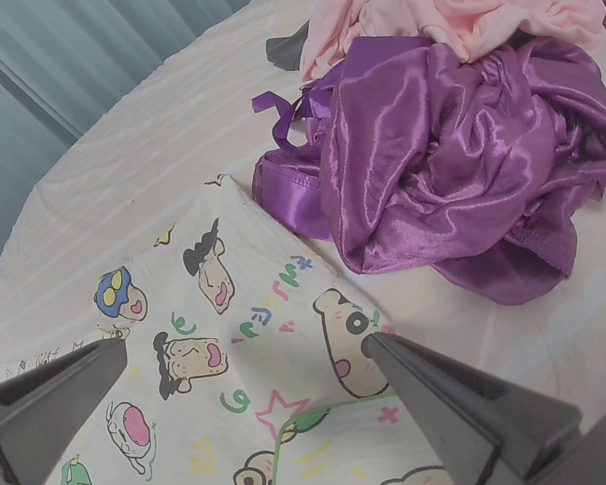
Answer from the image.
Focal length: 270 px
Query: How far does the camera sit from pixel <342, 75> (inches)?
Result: Its depth is about 5.2 in.
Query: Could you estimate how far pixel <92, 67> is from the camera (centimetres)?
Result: Estimated at 80.0 cm.
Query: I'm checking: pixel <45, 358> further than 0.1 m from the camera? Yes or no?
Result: Yes
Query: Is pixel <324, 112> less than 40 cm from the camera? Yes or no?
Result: Yes
